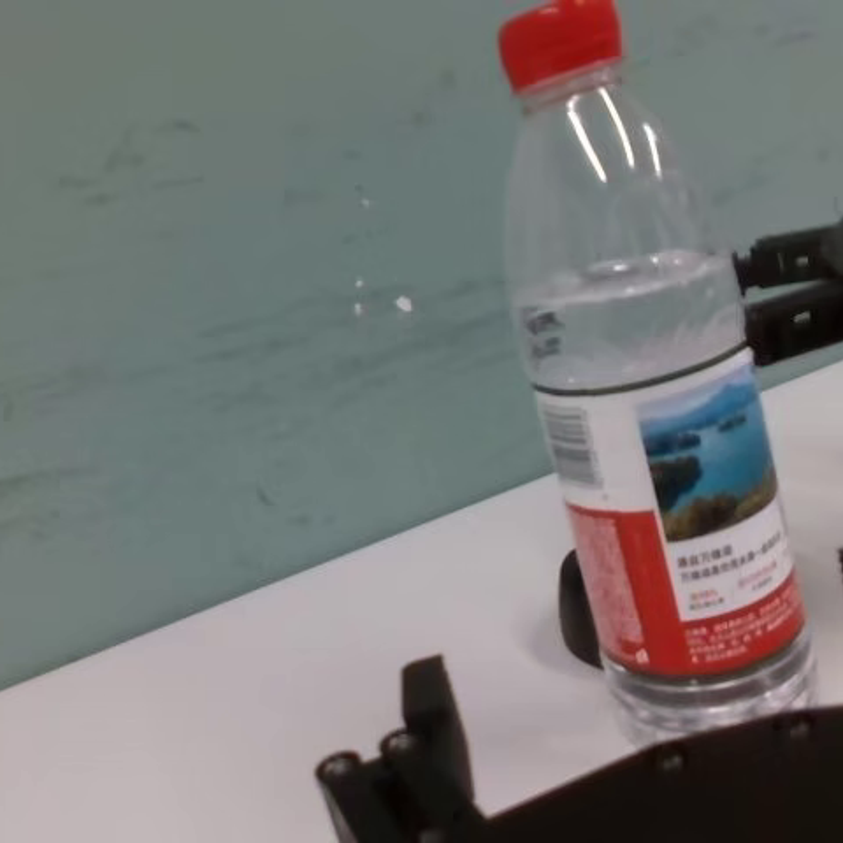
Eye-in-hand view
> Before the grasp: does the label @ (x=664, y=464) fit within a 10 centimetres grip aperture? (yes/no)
Yes.
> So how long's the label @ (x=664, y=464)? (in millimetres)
86 millimetres.
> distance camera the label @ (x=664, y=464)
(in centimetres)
28.7 centimetres.
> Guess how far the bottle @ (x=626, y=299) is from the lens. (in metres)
0.278 metres.
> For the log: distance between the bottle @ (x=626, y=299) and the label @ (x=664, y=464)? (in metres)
0.046 metres.
